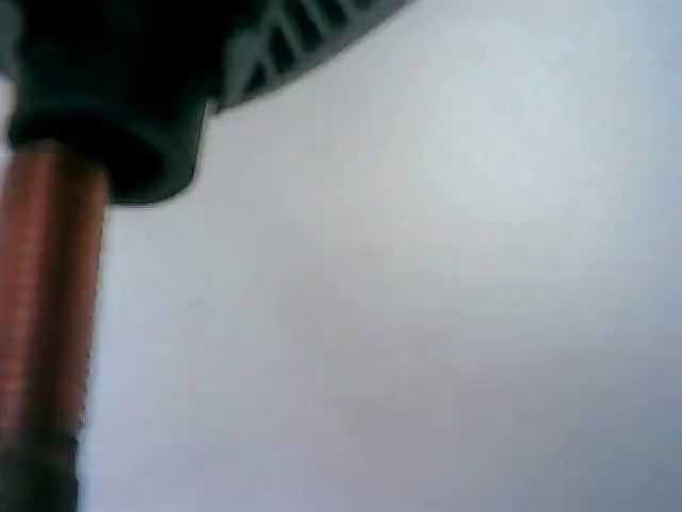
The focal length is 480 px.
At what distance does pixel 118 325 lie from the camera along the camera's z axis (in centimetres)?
19.1

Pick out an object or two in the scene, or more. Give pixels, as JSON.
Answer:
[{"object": "fitted sleeve", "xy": [108, 118]}]
